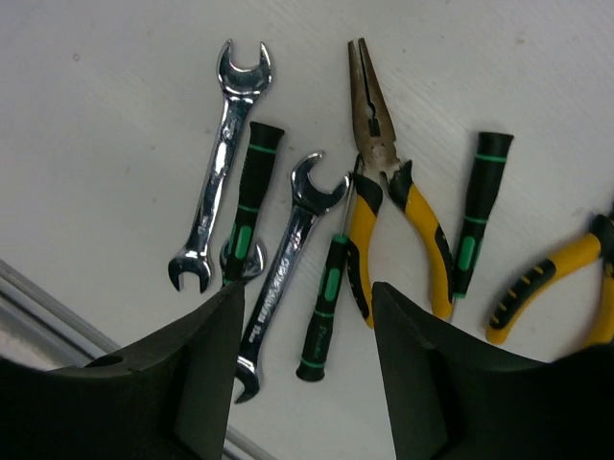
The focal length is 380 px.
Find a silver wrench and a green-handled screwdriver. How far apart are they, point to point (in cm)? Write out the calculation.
Silver wrench: at (242, 85), depth ~ 20.9 cm
Green-handled screwdriver: at (493, 144), depth ~ 19.6 cm
Difference across the image ~ 13.8 cm
Depth difference = 20.9 - 19.6 = 1.3 cm
Total distance = sqrt(difference across the image**2 + depth difference**2) = sqrt(13.8**2 + 1.3**2) = 13.9 cm
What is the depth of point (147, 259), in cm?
24.5
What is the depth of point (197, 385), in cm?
8.8
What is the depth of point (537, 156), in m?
0.210
